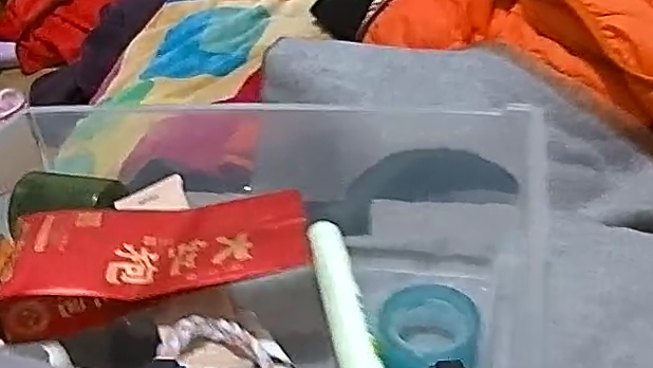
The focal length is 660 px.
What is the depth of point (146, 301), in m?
0.23
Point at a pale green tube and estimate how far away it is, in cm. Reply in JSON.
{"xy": [351, 327], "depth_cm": 23.9}
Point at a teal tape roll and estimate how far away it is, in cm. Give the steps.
Location: (430, 327)
Endpoints: (380, 354), (479, 313)
Span in pixels = √((479 - 380)² + (354 - 313)²) = 107 px
Physical span ≈ 3.9 cm
Distance from the camera = focal length × physical span / span in pixels = 660 × 3.9 / 107 = 24.1 cm
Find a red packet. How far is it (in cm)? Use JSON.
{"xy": [145, 263], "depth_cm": 24.5}
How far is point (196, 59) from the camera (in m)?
0.69
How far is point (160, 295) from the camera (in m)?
0.23
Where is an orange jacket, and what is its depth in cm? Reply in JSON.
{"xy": [631, 25], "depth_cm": 40.1}
